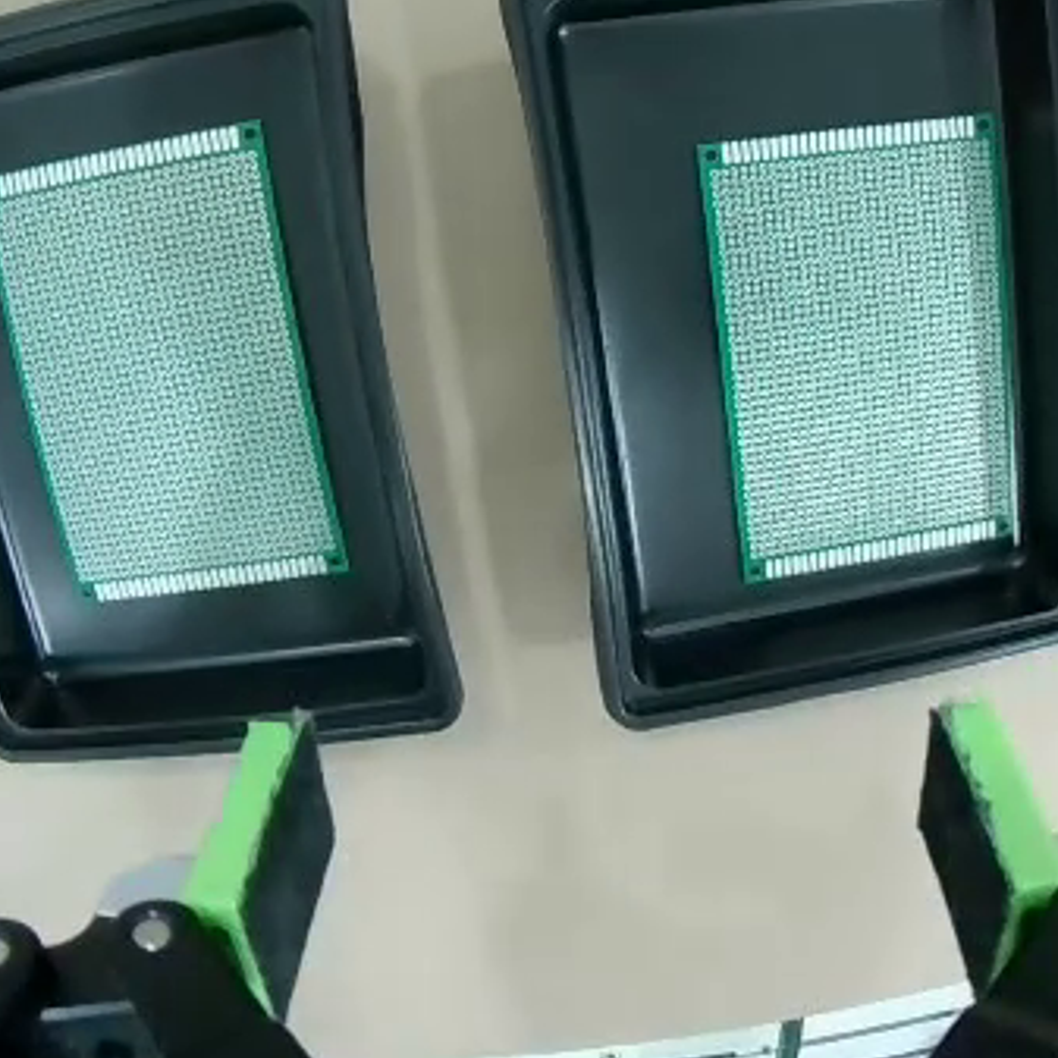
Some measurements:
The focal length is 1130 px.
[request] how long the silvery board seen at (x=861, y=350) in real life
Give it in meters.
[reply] I'd put the silvery board seen at (x=861, y=350) at 0.120 m.
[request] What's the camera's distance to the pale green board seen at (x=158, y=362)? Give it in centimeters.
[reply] Estimated at 27.2 cm.
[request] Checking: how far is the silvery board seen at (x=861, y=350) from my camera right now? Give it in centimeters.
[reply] Around 29.5 cm.
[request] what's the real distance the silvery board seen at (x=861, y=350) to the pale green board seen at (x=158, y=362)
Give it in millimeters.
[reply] Roughly 183 mm in a straight line.
